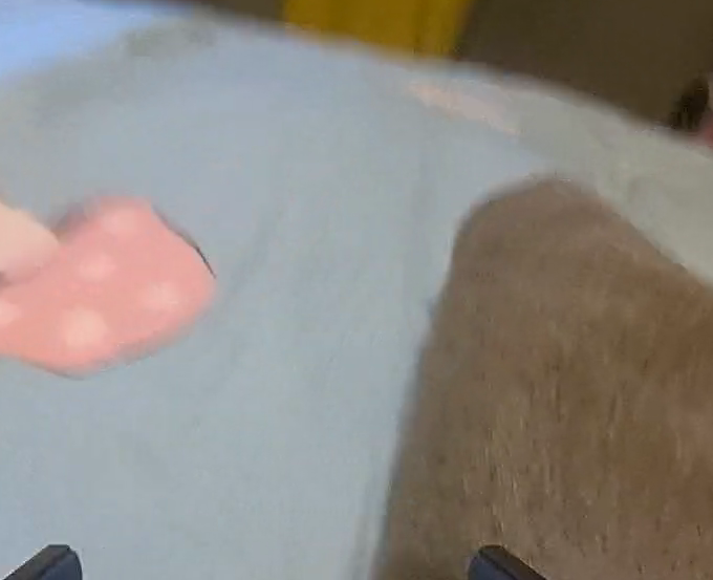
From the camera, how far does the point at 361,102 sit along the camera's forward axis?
0.439m

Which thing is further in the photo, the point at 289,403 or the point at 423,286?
the point at 423,286

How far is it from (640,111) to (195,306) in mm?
1116

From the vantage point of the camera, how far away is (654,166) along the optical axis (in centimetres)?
49.1

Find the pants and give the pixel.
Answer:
[689,432]

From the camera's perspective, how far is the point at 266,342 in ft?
0.956

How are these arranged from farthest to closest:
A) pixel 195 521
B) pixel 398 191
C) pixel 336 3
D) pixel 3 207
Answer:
pixel 336 3, pixel 398 191, pixel 3 207, pixel 195 521

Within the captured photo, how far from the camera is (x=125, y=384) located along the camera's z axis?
0.264m

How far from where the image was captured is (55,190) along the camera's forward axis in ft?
1.083

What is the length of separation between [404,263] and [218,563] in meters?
0.164

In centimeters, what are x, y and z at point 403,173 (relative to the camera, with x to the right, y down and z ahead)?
(2.4, -5.8, 39.1)

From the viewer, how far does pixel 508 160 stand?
430mm

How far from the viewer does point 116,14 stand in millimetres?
498

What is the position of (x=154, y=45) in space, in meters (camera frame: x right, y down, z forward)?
(-0.123, -0.155, 0.466)

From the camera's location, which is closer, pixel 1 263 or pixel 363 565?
pixel 363 565

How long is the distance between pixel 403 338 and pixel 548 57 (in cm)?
101.6

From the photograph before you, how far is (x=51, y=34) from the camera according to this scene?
0.452 meters

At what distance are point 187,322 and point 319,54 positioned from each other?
0.861 ft
